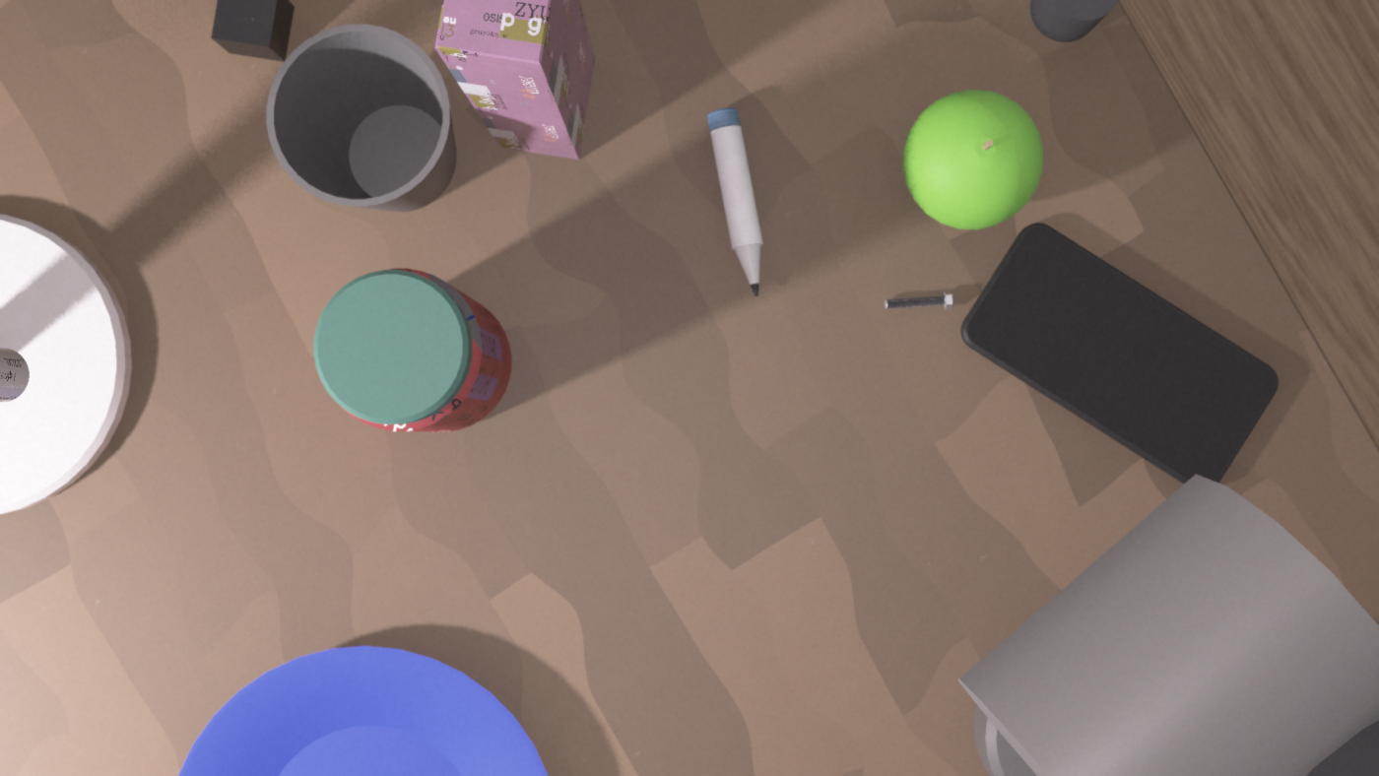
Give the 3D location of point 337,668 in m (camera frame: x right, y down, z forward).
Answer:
(-0.163, 0.129, 0.683)

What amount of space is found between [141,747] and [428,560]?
0.530 ft

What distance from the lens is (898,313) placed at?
2.311ft

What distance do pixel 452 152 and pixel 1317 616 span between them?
1.530 ft

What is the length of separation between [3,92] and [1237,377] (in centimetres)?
60.3

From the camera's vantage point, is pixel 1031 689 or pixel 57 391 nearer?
pixel 1031 689

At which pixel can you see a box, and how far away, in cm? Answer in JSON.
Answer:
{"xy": [522, 69], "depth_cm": 53.8}

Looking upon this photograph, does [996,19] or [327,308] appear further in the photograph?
[996,19]

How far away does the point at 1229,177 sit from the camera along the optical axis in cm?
136.6

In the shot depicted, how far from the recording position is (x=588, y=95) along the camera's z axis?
70.4 cm

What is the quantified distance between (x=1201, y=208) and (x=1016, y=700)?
0.466 m

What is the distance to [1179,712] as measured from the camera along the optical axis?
0.289m

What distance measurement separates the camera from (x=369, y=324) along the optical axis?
0.578 m

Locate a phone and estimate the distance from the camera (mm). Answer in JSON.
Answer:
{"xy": [1119, 355], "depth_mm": 695}

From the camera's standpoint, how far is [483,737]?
685mm

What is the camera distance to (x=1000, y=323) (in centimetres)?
69.6

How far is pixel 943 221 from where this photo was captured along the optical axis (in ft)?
2.214

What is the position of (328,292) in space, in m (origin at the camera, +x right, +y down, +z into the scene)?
(-0.172, -0.045, 0.705)

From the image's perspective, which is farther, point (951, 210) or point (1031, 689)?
point (951, 210)
